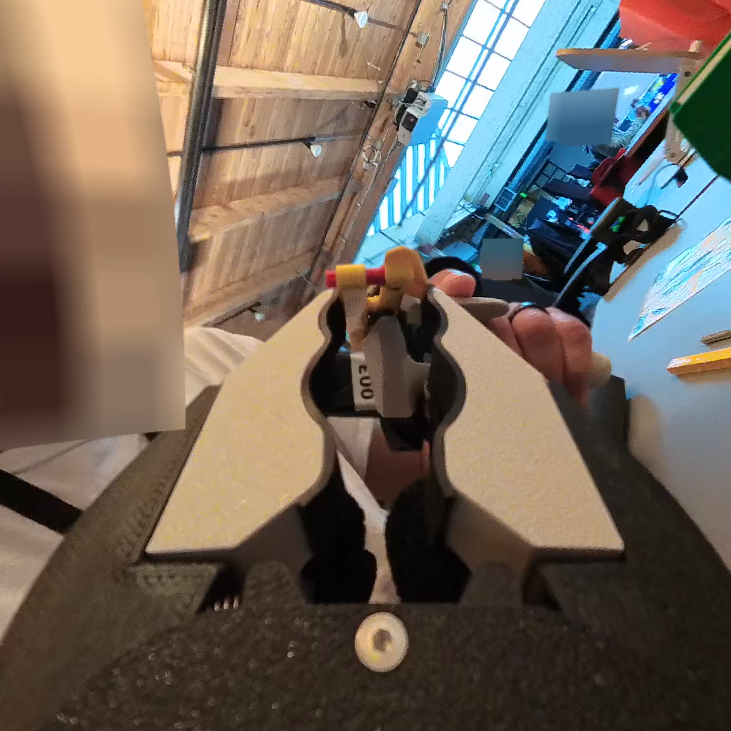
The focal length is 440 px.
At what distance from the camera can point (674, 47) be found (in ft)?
2.509

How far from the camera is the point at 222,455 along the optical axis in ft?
0.264

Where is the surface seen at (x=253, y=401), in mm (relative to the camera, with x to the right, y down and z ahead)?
(-22, 7, 91)

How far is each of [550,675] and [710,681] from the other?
19mm

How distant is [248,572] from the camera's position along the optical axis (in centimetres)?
6.6

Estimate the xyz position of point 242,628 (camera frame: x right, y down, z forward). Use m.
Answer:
(-0.014, 0.030, 0.054)

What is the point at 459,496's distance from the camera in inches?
2.79

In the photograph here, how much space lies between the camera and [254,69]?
3472 millimetres

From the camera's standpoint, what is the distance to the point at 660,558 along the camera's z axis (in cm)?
6.1

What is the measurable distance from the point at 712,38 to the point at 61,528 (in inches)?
42.06

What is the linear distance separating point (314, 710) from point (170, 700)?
0.59 inches

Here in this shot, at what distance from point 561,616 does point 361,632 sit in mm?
24

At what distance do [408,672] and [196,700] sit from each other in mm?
22

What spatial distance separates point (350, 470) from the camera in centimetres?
44.1

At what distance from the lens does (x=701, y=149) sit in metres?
0.323

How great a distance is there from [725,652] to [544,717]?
2.6 cm

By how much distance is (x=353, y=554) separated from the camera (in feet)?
0.899

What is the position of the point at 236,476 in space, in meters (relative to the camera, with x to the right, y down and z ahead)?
(-0.021, 0.018, 0.076)
